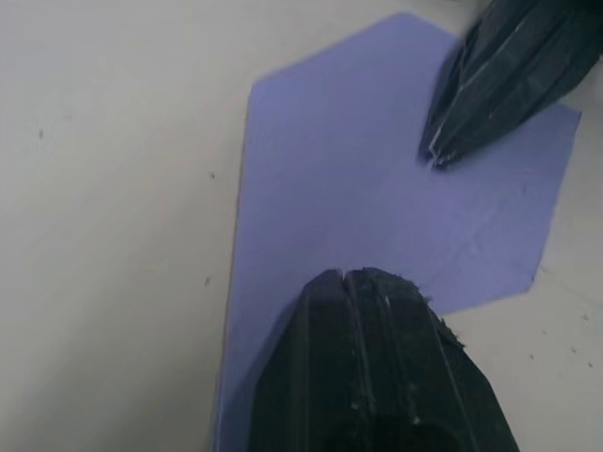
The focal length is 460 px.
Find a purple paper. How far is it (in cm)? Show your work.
Position in the image: (337, 193)
Opposite edges: (236, 240), (534, 271)
Size in pixels = √((534 - 236)² + (271 - 240)²) = 300 px
True size ≈ 7.6 cm
Depth = focal length × true size / size in pixels = 460 × 7.6 / 300 = 11.7 cm
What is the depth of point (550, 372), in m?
0.108
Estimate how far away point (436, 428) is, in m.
0.056
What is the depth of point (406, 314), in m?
0.070
